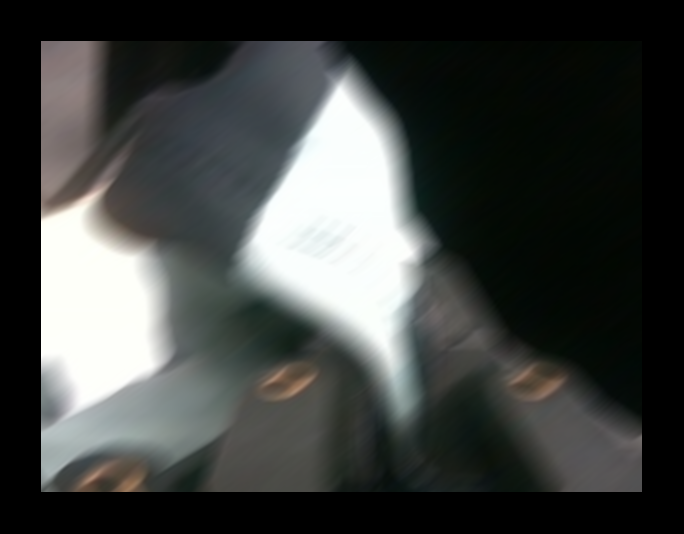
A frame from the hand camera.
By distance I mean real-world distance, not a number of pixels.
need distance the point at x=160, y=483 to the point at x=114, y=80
145.9 cm
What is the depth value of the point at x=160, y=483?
5.7 cm
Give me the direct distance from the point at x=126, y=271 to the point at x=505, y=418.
38.1 cm
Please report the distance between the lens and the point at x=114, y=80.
131.6 cm
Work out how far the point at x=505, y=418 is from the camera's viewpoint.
6.9 cm
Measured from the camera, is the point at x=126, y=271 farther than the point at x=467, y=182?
no
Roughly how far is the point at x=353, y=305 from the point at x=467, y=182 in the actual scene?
84.2 cm
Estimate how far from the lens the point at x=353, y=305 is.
8.8 cm
